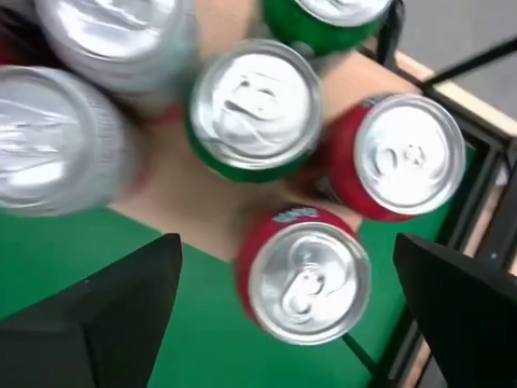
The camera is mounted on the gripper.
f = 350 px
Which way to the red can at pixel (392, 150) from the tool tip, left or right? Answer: Right.
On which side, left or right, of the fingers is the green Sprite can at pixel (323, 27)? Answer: Right.
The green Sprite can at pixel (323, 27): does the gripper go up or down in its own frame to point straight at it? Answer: Up.
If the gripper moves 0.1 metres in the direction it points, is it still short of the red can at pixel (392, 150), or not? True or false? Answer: False.
